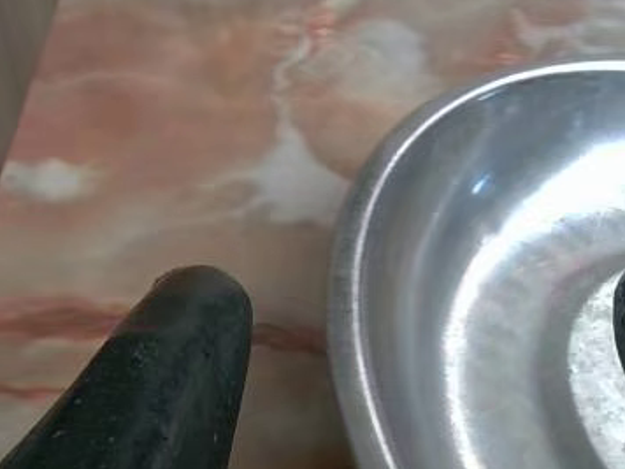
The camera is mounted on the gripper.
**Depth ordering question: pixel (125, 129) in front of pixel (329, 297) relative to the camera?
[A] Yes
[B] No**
B

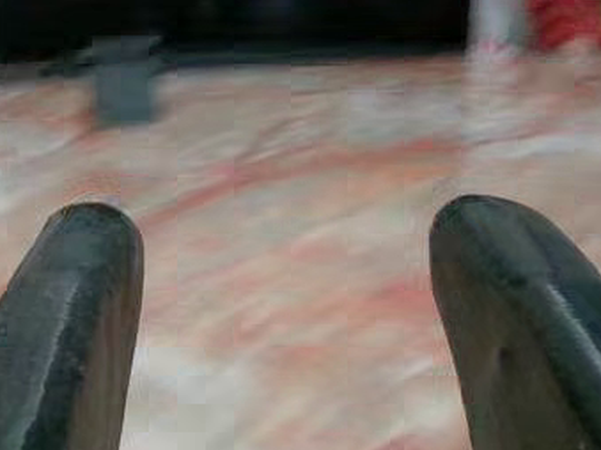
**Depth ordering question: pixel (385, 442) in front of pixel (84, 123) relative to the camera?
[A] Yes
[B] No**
A

